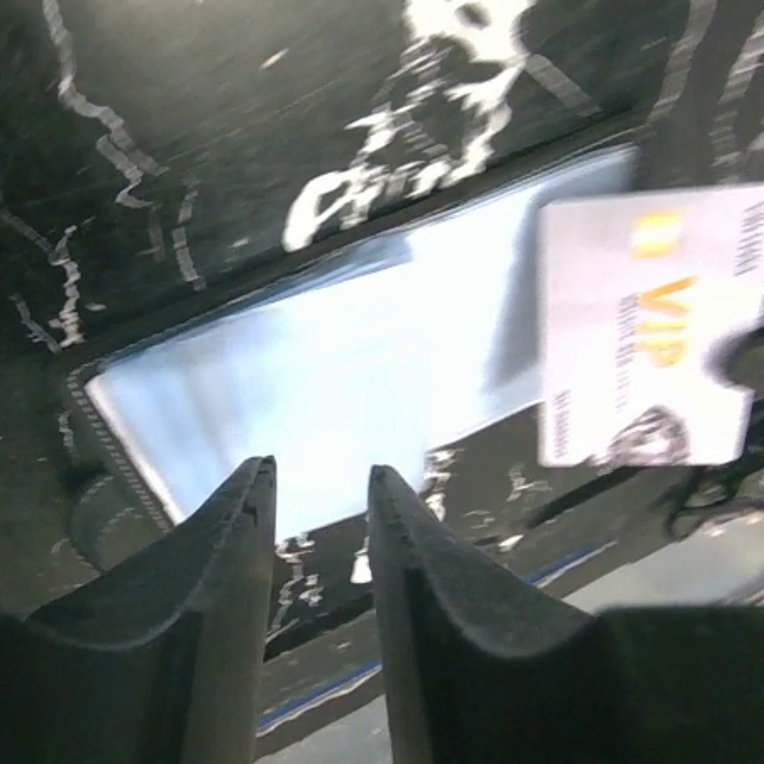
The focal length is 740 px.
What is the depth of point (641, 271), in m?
0.176
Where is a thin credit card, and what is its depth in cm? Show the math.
Position in the image: (658, 260)
Opposite edges: (542, 325), (759, 325)
Span in the image = 759 - 542 = 217 px
Actual span ≈ 5.2 cm
Distance = focal length · actual span / span in the image = 740 · 5.2 / 217 = 17.7 cm
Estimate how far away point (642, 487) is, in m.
0.394
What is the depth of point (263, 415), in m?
0.191
